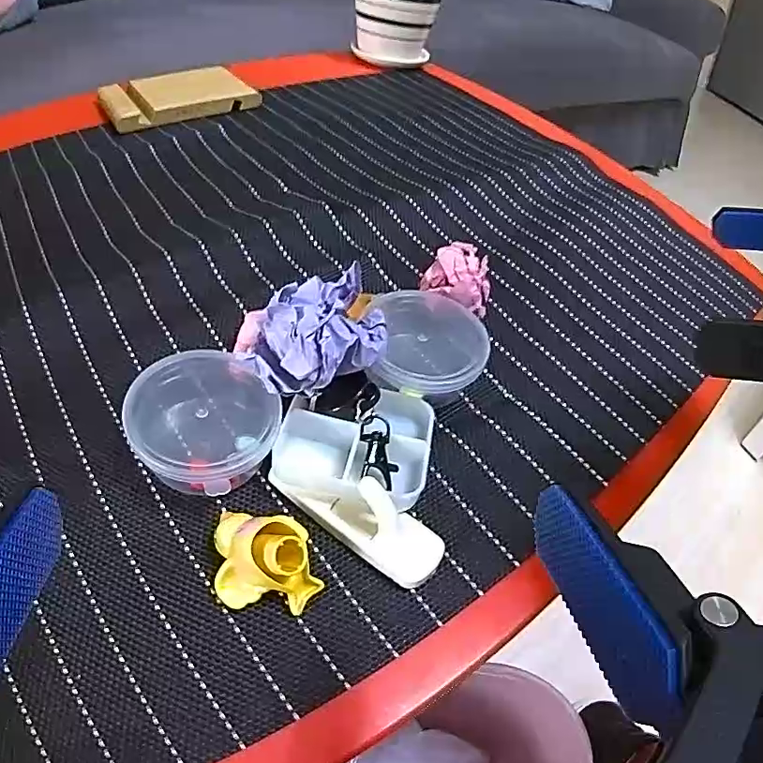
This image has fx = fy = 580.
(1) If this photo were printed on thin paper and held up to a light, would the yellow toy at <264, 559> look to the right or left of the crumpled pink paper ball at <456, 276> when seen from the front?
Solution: left
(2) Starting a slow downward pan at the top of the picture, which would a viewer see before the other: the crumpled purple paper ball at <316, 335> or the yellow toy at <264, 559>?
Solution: the crumpled purple paper ball
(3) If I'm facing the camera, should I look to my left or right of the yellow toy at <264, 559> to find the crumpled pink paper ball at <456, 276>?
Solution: left
